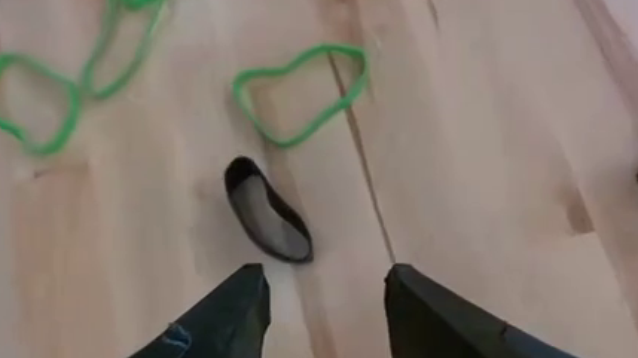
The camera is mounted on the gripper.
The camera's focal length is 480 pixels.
The camera sees the spot at (177, 94) at a depth of 0.248 m.
The distance between the lens and the spot at (586, 115) is 0.228 m.
The 3D distance between the spot at (5, 66) and the spot at (467, 15) comes to 0.250 m.
From the lens, the spot at (326, 314) is about 0.213 m away.
The depth of the spot at (576, 107) is 0.229 m.
